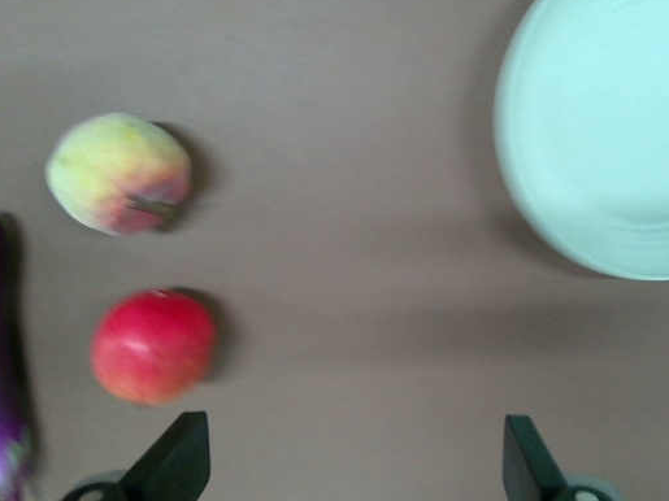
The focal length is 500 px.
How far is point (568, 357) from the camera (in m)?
0.39
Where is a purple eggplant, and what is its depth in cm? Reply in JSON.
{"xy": [3, 430], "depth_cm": 38.2}
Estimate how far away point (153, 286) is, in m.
0.39
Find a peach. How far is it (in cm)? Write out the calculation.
Position in the image: (118, 170)
Opposite edges: (80, 221), (156, 126)
Size in the image = √((156 - 80)² + (221 - 126)²) = 122 px
Physical size ≈ 7.6 cm
Depth = focal length · physical size / size in the image = 500 · 7.6 / 122 = 31.1 cm
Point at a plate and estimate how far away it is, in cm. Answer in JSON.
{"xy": [652, 95], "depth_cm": 33.8}
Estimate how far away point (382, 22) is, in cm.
34.1
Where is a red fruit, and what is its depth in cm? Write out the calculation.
Position in the image: (152, 345)
Opposite edges: (143, 404), (162, 290)
Size in the image = √((162 - 143)² + (404 - 290)²) = 116 px
Physical size ≈ 7.8 cm
Depth = focal length · physical size / size in the image = 500 · 7.8 / 116 = 33.6 cm
